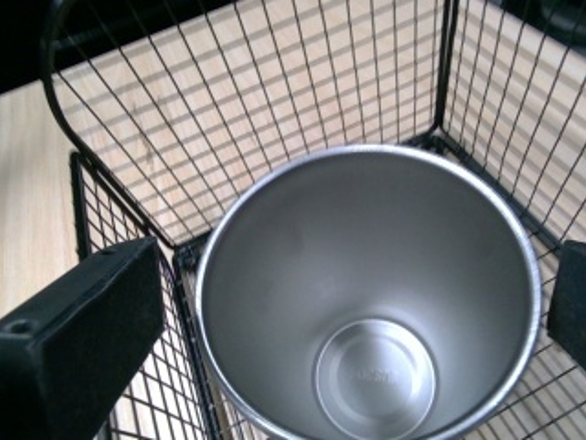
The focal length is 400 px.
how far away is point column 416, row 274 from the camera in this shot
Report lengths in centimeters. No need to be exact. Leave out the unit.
14
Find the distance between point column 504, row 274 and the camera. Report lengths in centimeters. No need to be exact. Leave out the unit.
10
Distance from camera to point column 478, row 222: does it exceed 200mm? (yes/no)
No
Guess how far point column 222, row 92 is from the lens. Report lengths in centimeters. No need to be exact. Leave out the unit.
36
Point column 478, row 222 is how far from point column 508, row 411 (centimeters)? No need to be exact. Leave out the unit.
11
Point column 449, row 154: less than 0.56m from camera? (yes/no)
Yes
